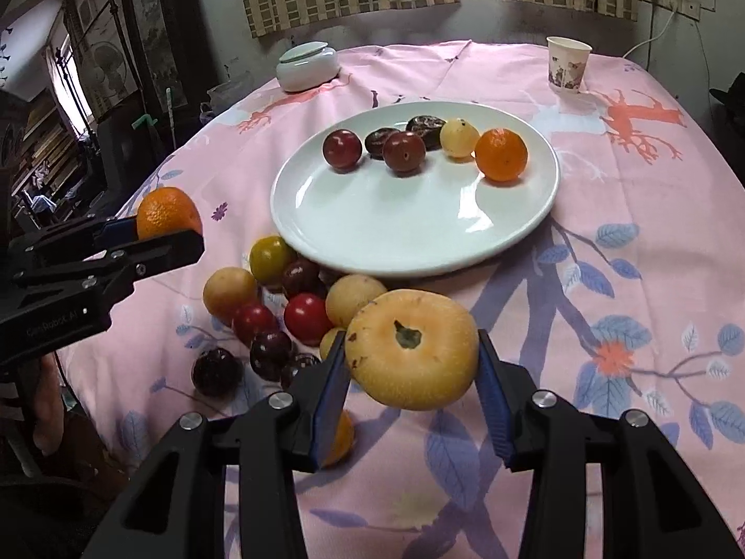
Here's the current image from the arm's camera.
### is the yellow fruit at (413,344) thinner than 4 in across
yes

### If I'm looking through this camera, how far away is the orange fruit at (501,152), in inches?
9.8 in.

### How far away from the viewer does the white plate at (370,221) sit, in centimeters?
Close to 26.2 cm.

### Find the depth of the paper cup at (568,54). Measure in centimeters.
The paper cup at (568,54) sits about 36.3 cm away.

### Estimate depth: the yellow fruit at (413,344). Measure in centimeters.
Roughly 9.9 cm.

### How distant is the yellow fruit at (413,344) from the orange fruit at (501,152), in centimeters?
It comes to 20.1 cm.

